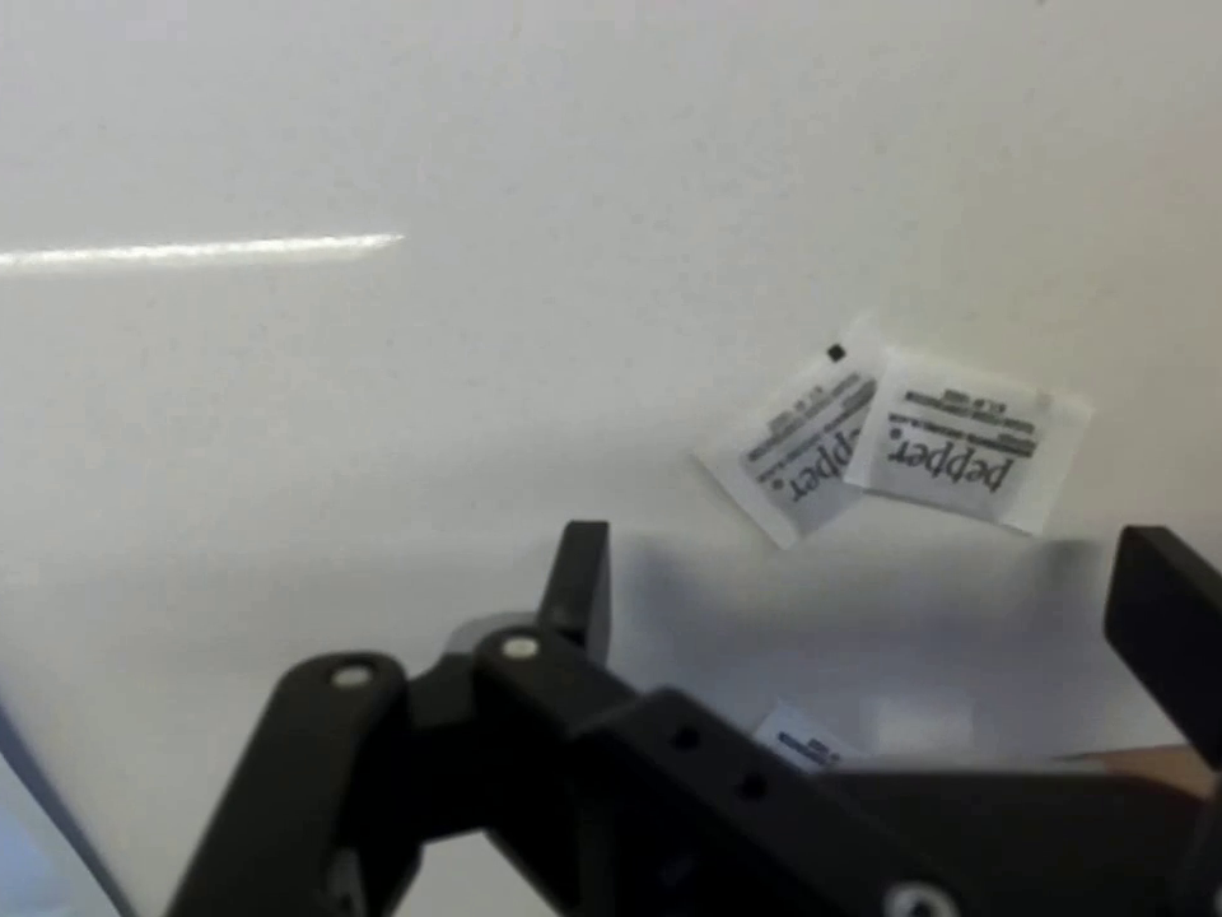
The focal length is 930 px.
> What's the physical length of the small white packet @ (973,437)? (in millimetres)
around 38 mm
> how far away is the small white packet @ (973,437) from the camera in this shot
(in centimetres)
It's about 16.7 cm away.
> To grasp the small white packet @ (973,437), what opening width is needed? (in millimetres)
Close to 26 mm.
